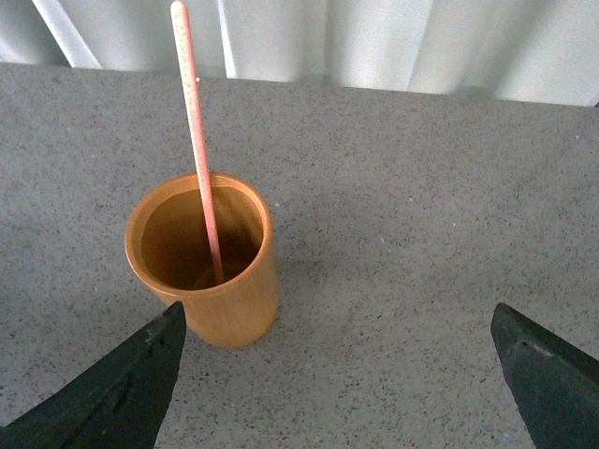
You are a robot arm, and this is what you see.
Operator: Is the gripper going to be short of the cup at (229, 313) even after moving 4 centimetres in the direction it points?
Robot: yes
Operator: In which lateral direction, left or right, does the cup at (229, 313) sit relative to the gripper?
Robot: left
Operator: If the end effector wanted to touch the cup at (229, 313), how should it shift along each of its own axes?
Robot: left 5.1 centimetres, down 8.7 centimetres, forward 9.4 centimetres
